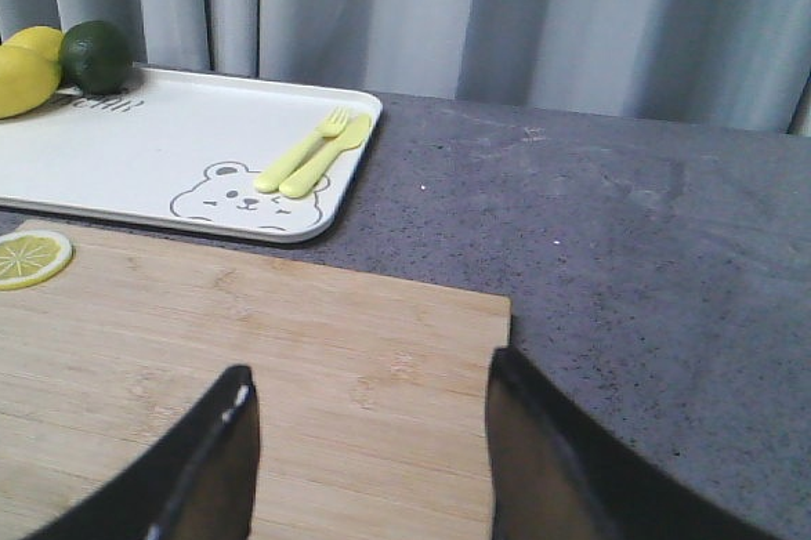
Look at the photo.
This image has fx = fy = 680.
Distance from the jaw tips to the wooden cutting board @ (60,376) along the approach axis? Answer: 7.8 in along the approach axis.
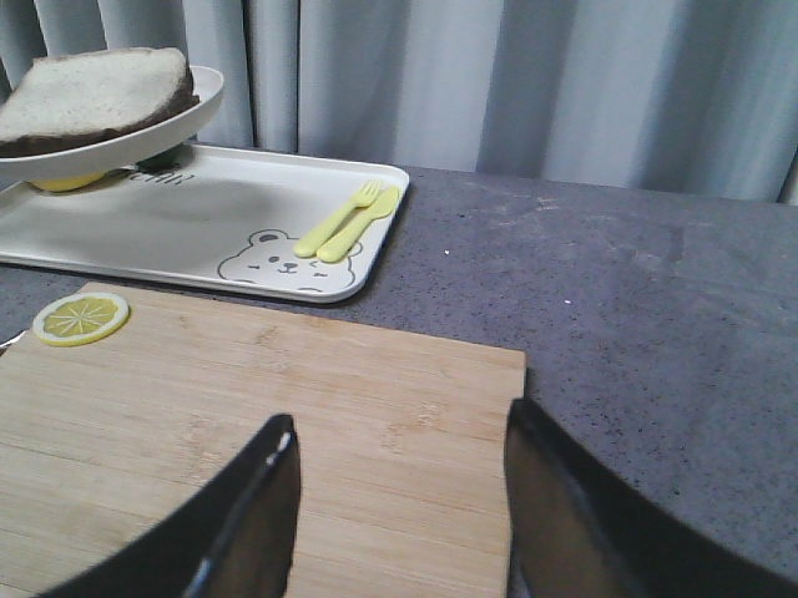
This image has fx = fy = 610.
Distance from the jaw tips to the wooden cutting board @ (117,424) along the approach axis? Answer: 7.7 in along the approach axis.
